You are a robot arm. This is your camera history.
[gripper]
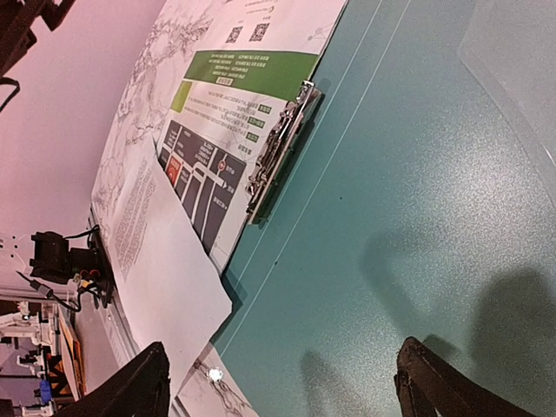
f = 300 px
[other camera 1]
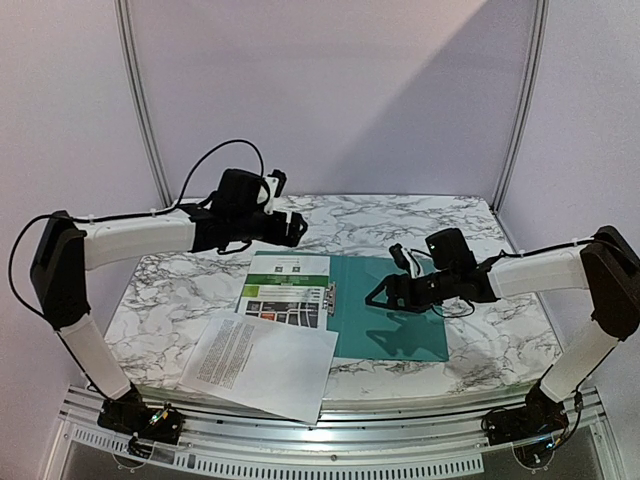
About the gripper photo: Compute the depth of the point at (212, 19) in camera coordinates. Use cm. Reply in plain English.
The camera sees the point at (212, 19) at a depth of 31.9 centimeters.

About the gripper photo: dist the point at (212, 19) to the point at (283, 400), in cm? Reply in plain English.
Straight-line distance, the point at (212, 19) to the point at (283, 400): 40.4 centimeters.

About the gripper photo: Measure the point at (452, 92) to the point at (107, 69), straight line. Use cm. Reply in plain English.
The point at (452, 92) and the point at (107, 69) are 69.1 centimeters apart.

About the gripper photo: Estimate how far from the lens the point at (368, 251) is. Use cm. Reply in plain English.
The depth at the point at (368, 251) is 14.3 centimeters.

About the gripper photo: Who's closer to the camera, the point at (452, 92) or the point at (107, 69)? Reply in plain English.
In the depth comparison of the point at (452, 92) and the point at (107, 69), the closer one is the point at (452, 92).

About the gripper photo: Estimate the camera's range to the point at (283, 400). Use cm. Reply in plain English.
The photo places the point at (283, 400) at a depth of 16.1 centimeters.

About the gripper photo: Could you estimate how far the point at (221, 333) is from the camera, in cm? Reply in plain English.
Judging by eye, the point at (221, 333) is 20.9 centimeters from the camera.

